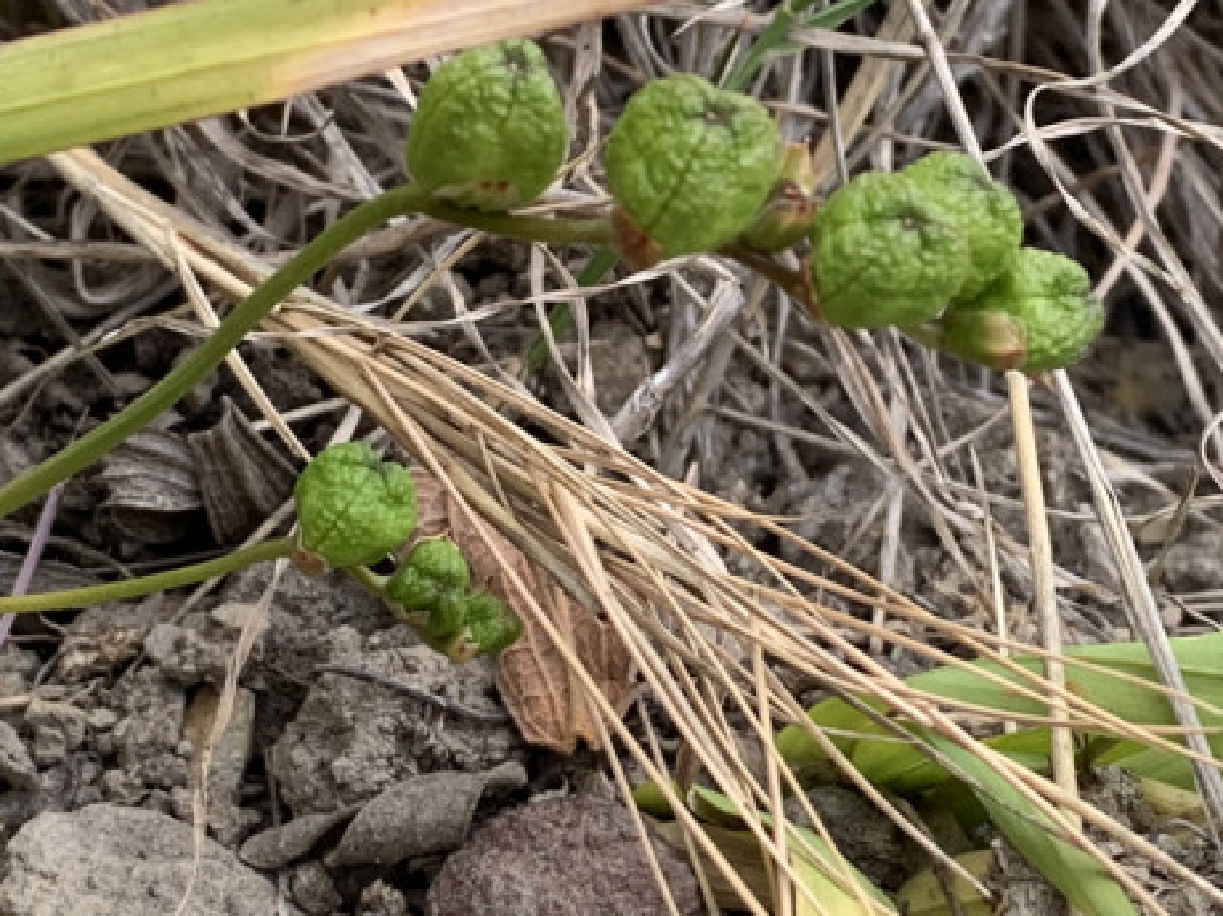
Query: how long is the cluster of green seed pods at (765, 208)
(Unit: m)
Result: 0.044 m
